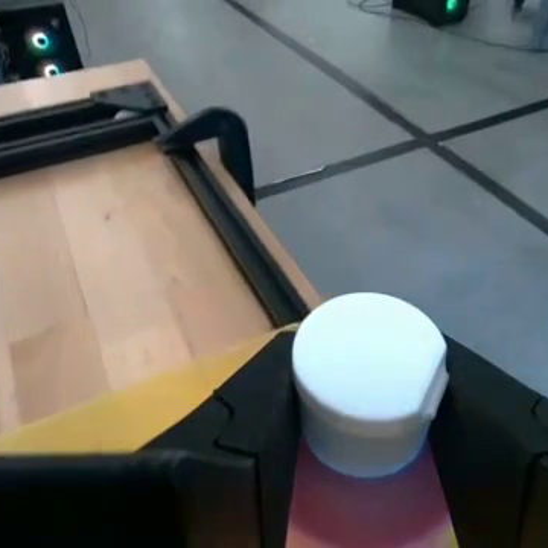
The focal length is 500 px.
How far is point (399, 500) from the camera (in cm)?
9.0
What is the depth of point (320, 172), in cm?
189.4
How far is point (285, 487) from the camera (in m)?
0.081
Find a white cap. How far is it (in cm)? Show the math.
Pixel: (370, 344)
Edges: (369, 294), (369, 475)
Span in pixels = 475 - 294 = 181 px
Real span ≈ 3.3 cm
Distance = focal length * real span / span in pixels = 500 * 3.3 / 181 = 9.1 cm
